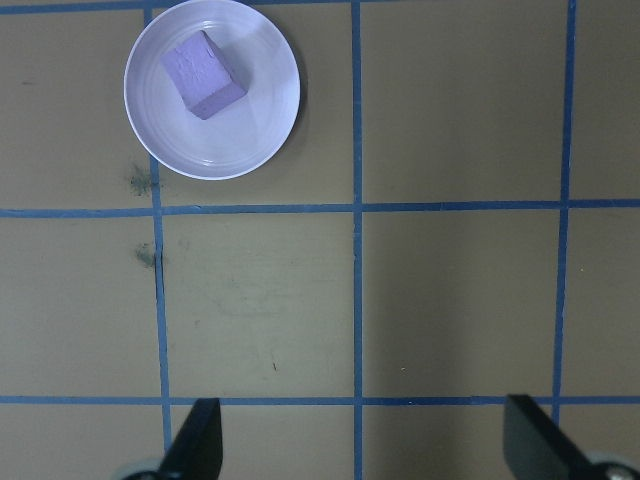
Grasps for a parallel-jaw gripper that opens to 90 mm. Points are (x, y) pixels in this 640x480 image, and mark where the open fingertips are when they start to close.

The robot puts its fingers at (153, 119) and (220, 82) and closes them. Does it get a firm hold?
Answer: No

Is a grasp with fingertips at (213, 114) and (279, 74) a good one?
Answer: No

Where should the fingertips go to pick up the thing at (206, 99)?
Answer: [[175, 94], [235, 58]]

